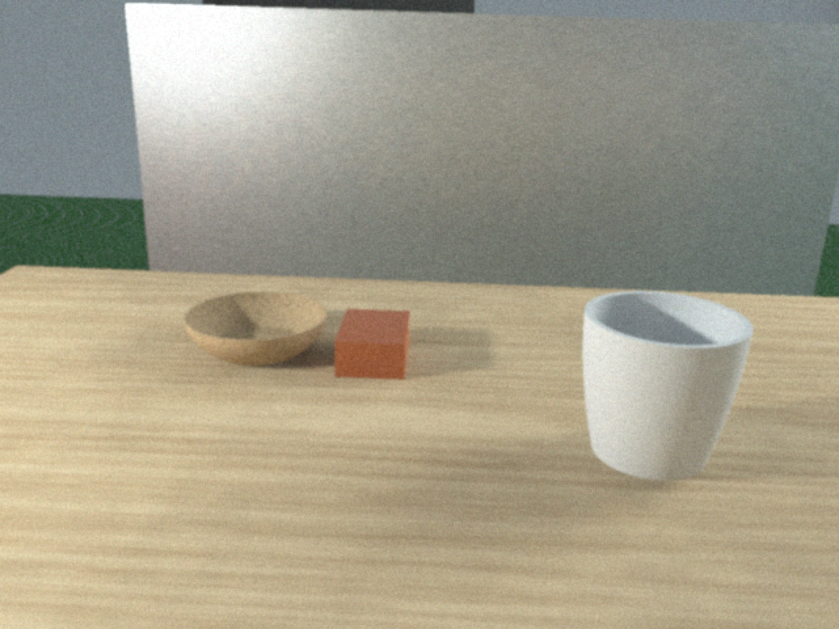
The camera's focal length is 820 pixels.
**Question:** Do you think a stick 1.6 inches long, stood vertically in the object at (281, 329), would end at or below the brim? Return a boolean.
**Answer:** False

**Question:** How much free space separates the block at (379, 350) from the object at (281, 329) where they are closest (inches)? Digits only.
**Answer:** 0.4

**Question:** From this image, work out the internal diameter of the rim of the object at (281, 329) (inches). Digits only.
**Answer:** 3.7

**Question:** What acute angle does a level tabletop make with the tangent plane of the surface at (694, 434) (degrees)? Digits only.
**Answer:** 80

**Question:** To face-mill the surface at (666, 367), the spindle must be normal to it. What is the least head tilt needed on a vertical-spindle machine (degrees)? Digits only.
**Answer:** 87

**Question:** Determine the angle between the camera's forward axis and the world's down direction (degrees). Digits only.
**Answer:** 70

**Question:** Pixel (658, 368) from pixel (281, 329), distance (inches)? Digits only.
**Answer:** 11.6

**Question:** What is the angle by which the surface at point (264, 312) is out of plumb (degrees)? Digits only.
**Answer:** 39

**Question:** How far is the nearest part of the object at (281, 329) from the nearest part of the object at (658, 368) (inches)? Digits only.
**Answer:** 7.2

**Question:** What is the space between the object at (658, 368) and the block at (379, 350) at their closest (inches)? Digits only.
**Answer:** 4.8

